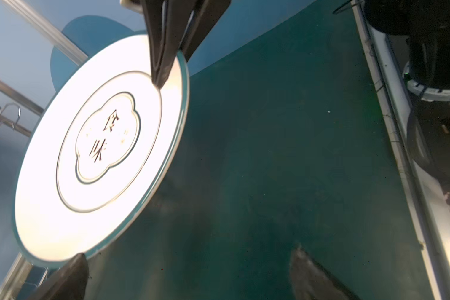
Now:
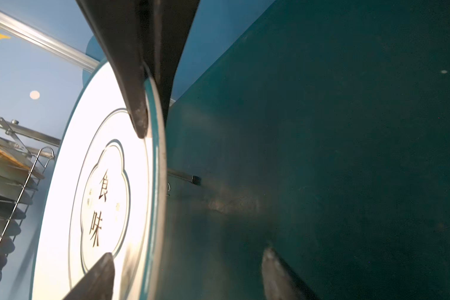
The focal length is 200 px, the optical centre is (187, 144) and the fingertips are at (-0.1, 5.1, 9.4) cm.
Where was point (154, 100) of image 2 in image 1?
[184, 65]
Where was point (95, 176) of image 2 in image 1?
[97, 117]
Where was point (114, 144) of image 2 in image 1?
[123, 94]
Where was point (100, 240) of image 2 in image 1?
[103, 156]
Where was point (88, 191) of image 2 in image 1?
[87, 128]
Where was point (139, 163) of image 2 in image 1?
[151, 107]
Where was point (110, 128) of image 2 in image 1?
[118, 84]
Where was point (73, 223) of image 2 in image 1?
[63, 152]
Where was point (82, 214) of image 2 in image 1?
[78, 145]
